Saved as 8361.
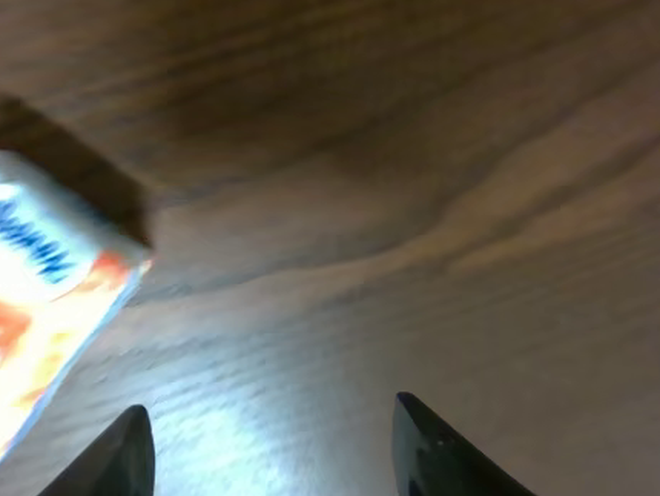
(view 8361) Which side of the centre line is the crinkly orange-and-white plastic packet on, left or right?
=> left
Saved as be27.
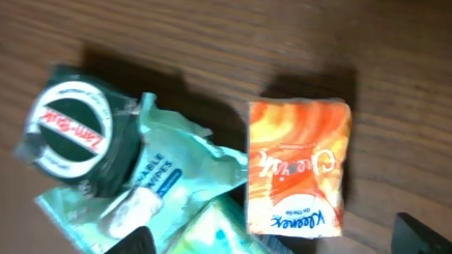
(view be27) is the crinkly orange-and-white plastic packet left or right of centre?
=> right
